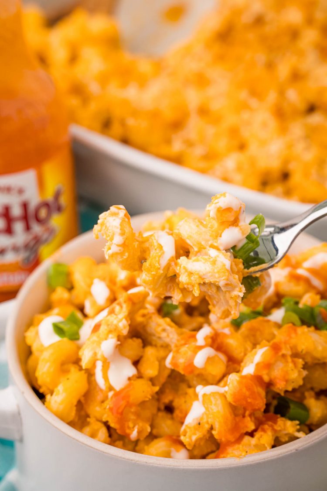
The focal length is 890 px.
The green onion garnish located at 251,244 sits 29.6 cm from the camera.
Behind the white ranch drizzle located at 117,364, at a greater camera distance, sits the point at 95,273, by 4.7 cm.
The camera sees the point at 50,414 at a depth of 29.3 cm.
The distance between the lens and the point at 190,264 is 28.0 cm.
